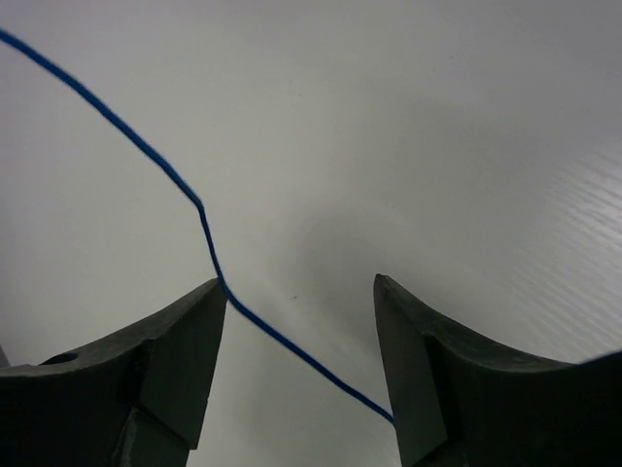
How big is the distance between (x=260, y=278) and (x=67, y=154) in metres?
0.22

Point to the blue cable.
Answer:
(205, 220)

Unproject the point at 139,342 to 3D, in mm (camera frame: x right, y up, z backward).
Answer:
(-38, -23, -83)

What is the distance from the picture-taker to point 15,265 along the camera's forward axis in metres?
0.34

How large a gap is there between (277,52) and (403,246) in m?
0.13

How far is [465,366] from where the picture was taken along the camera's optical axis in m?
0.07

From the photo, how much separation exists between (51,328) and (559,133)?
14.07 inches

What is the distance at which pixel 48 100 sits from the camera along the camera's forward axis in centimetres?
33.6

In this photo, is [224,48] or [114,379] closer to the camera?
[114,379]

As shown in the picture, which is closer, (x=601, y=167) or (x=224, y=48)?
(x=601, y=167)

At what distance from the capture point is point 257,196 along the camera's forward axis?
0.21 meters

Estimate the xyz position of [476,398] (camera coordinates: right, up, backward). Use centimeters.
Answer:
(2.5, -2.5, -5.8)

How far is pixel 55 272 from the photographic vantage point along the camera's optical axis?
1.005ft

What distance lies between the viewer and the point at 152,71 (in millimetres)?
268

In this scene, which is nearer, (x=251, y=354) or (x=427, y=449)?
(x=427, y=449)

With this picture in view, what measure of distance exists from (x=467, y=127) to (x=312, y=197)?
3.09 inches

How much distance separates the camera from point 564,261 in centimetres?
14.0

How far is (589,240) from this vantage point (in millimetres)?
137
